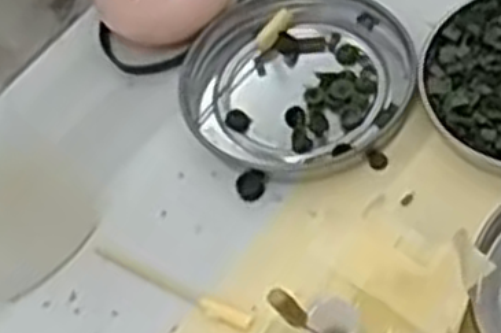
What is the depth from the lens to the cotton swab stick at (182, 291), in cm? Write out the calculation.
Edges: (95, 251), (252, 326)
True size across the line of sight ≈ 5.3 cm
Size in pixels = sqrt((252 - 95)^2 + (326 - 251)^2) = 174 px
Focal length ≈ 1030 px
Depth = focal length * true size / size in pixels = 1030 * 5.3 / 174 = 31.4 cm
